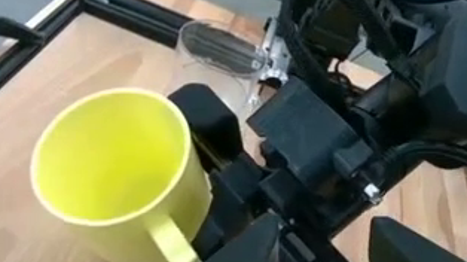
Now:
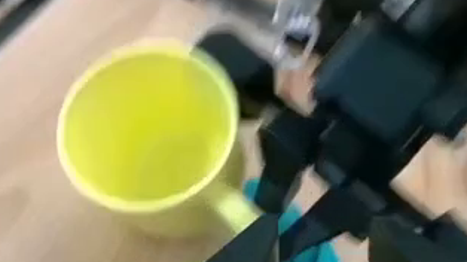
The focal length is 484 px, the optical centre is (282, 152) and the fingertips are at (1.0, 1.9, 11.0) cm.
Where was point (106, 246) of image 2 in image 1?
out of view
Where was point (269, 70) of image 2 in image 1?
[233, 120]
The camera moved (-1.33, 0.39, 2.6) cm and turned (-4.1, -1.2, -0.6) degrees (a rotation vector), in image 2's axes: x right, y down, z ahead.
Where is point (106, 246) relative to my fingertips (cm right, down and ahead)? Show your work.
Same point in image 1: out of view, so can't triangulate
Estimated depth: about 27.8 cm
Right of the camera = (x - centre x) * depth / focal length = (106 - 282) * 27.8 / 484 = -10.1 cm
Down from the camera = (y - centre y) * depth / focal length = (246 - 152) * 27.8 / 484 = 5.4 cm
Offset = (right, down, depth) - fingertips = (-10.1, 5.4, 27.8) - (1.0, 1.9, 11.0) = (-11.1, 3.5, 16.8) cm
Between the fingers? no
